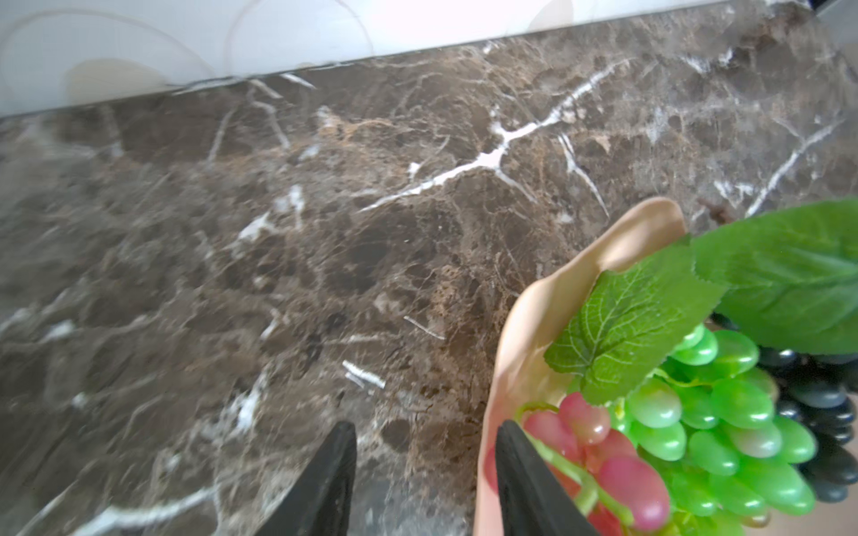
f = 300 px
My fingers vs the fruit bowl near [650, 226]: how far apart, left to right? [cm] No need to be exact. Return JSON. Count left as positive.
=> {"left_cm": -12}
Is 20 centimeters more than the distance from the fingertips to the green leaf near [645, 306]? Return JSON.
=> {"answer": true}
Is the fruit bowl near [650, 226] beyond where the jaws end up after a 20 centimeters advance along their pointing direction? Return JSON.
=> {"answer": false}
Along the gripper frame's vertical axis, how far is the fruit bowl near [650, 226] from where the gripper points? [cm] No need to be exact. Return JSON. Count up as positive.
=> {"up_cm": 4}
